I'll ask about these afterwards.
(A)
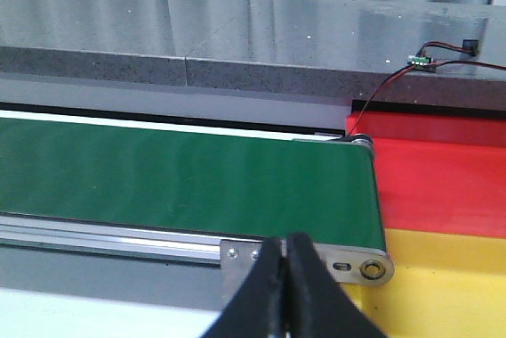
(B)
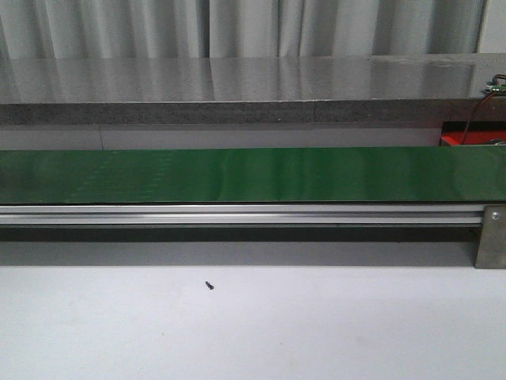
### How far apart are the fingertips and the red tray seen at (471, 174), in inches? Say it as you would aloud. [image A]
eighteen inches

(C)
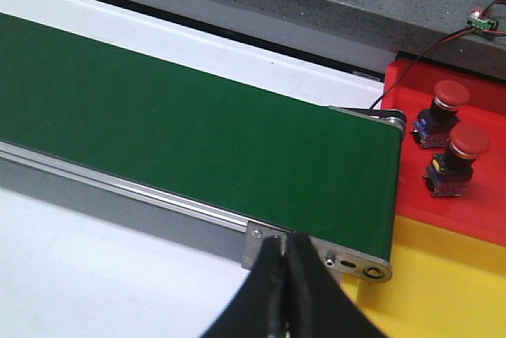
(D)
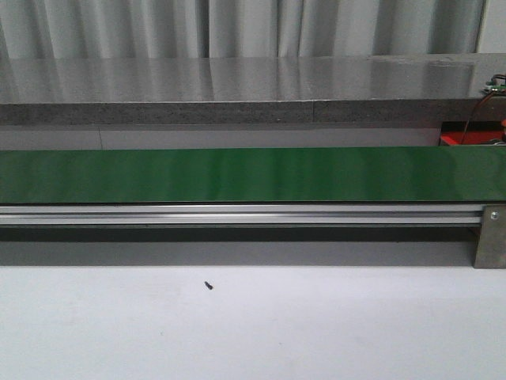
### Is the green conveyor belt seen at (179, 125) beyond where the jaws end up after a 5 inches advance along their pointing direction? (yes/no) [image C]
yes

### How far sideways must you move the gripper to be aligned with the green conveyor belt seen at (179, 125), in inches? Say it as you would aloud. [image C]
four inches to the left

